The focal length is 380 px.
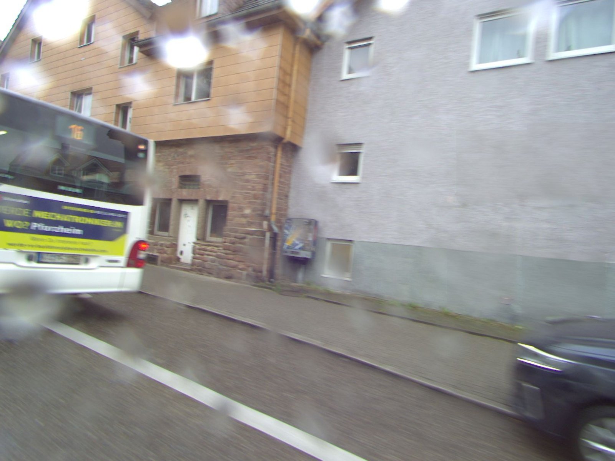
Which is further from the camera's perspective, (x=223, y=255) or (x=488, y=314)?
(x=223, y=255)

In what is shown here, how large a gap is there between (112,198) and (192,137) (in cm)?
638

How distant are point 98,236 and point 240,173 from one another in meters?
5.65

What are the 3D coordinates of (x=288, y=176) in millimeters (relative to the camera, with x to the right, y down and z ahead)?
(-575, -1488, 11000)

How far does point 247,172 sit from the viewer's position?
407 inches

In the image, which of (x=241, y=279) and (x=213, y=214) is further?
(x=213, y=214)

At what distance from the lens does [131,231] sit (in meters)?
5.52

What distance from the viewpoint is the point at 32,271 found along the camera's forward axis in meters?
4.53

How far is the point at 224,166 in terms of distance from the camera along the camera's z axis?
35.4ft

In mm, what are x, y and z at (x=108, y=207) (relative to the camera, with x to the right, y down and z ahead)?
(-2803, -314, 5256)

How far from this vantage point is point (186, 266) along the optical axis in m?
11.5

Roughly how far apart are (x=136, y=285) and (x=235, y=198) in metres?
5.15

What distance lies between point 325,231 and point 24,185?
23.8 feet

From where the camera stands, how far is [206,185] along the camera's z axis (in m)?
11.1

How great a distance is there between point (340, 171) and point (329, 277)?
3.48m

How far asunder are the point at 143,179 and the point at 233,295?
144 inches

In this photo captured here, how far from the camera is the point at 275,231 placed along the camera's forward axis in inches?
404

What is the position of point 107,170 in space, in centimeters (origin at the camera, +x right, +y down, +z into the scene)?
(-294, -85, 550)

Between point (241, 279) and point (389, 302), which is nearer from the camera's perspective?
point (389, 302)

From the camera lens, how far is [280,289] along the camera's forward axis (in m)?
9.57

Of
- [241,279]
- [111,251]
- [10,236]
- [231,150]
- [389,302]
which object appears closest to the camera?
[10,236]

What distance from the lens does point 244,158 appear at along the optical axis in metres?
10.4

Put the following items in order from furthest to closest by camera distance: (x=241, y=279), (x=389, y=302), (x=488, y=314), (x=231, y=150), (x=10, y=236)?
(x=231, y=150)
(x=241, y=279)
(x=389, y=302)
(x=488, y=314)
(x=10, y=236)
